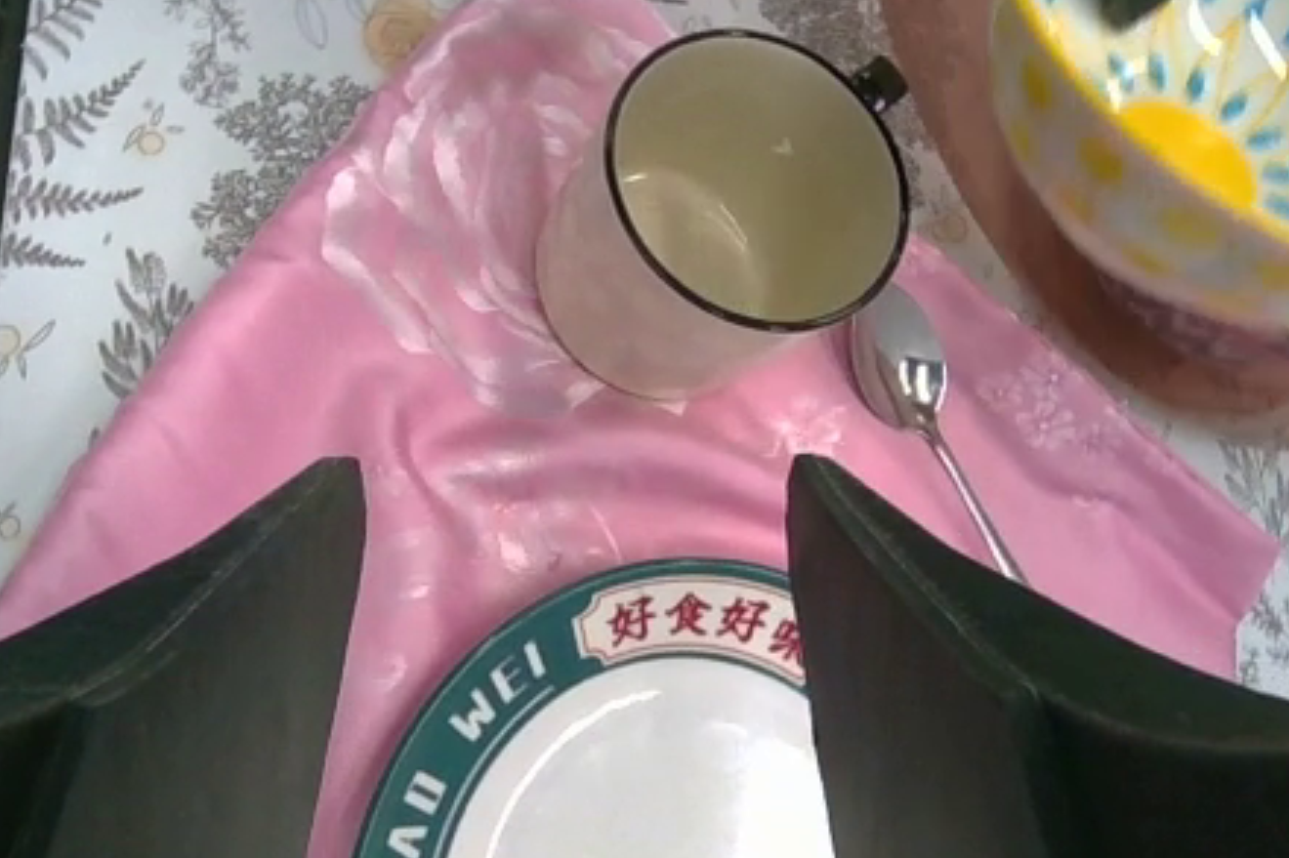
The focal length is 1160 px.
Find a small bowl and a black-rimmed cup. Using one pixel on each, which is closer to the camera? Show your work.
Small bowl: pixel (1281, 156), depth ≈ 23.2 cm
Black-rimmed cup: pixel (730, 221), depth ≈ 38.4 cm
Comparison: 23.2 < 38.4
Closer: small bowl
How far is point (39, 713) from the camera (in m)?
0.068
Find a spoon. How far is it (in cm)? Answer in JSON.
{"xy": [897, 361], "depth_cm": 38.3}
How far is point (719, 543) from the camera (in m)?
0.356
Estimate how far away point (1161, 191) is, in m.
0.176
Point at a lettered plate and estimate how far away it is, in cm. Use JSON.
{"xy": [593, 850], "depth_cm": 31.8}
